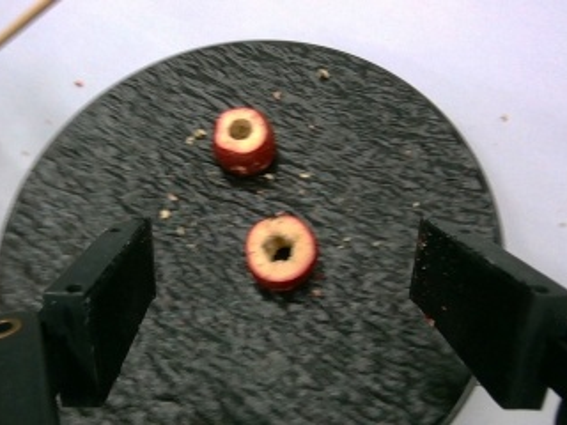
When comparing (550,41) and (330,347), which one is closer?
(330,347)

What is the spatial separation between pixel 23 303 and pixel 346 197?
144 mm

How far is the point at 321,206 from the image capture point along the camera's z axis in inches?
6.76

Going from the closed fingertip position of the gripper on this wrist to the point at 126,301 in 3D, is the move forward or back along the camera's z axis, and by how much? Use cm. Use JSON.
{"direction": "back", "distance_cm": 3.4}

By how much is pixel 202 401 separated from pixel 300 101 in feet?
0.462

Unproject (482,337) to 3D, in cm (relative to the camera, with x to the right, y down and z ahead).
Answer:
(4.0, 2.5, 8.1)

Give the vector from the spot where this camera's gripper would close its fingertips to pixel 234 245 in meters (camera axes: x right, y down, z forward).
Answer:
(-0.020, 0.006, 0.055)

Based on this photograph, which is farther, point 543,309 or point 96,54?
point 96,54

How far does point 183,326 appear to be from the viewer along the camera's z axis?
153mm

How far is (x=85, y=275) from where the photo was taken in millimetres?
68

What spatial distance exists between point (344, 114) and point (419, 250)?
0.329 ft

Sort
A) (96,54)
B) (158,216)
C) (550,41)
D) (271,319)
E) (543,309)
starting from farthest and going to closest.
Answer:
(96,54) → (550,41) → (158,216) → (271,319) → (543,309)

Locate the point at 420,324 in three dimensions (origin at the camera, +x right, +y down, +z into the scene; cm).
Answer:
(4.8, 4.0, 14.1)

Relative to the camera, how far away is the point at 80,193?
0.178m

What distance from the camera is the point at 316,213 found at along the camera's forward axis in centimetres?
17.1

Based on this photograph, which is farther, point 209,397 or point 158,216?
point 158,216

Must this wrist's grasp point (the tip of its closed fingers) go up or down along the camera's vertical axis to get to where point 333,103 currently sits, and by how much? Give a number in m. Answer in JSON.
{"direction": "up", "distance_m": 0.061}

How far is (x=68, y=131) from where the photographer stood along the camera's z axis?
18.7cm

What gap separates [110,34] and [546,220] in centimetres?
27.4

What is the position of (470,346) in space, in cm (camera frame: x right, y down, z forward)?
(3.9, 2.8, 8.4)

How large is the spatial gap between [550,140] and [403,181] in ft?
0.263

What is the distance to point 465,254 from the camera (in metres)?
0.085

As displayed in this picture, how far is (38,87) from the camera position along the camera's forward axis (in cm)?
23.6

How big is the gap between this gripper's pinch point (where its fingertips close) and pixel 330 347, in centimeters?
5.5

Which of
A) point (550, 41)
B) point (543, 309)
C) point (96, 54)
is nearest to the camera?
point (543, 309)

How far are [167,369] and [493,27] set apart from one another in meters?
0.244

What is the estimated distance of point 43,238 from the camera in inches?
6.53
